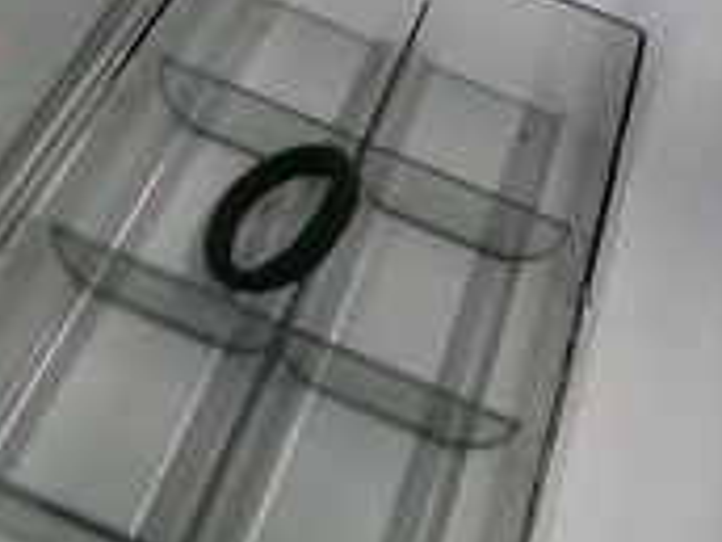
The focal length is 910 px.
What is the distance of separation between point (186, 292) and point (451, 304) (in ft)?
0.25

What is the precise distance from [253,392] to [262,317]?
0.072 feet

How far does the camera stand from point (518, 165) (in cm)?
28.1

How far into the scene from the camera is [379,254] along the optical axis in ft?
0.84

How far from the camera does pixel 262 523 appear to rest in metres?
0.21

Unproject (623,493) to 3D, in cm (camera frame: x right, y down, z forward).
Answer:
(6.7, 5.7, 24.0)

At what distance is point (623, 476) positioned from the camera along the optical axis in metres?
0.24

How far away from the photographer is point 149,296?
0.23 meters

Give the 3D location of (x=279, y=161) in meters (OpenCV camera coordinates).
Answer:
(-0.022, -0.030, 0.245)

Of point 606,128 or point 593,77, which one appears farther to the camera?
point 593,77

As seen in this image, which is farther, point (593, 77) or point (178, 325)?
point (593, 77)

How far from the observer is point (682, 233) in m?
0.28

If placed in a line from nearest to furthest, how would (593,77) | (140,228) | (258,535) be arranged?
(258,535) → (140,228) → (593,77)

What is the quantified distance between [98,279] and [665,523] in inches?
6.14

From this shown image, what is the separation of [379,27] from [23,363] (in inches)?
5.90

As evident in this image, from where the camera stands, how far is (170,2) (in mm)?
228

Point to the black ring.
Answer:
(283, 216)

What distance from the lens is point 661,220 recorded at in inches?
11.19
